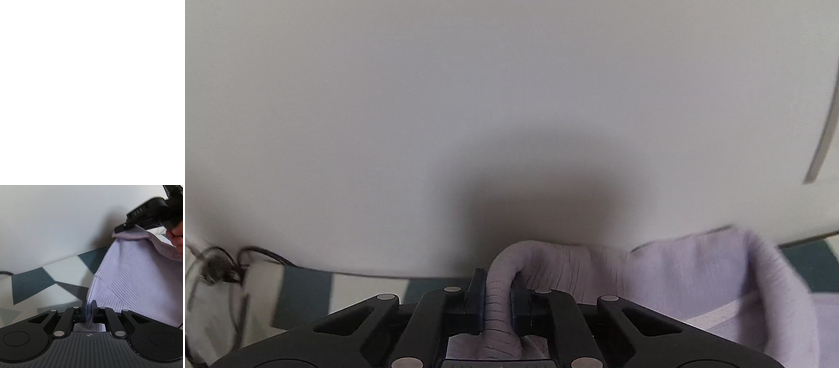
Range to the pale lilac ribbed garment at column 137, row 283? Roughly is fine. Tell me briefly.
Estimated at 19 centimetres.

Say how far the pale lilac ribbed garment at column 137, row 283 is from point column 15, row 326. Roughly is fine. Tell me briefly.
It comes to 20 centimetres.

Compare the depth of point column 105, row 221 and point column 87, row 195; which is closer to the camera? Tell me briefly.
It's point column 87, row 195.

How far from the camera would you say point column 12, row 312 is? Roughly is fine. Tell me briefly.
The depth is 15 centimetres.

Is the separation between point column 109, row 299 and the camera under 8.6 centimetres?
no

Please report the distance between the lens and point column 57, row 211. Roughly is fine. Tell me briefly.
Depth: 18 centimetres.

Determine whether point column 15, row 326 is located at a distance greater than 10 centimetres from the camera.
no

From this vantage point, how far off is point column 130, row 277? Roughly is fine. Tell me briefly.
About 20 centimetres.

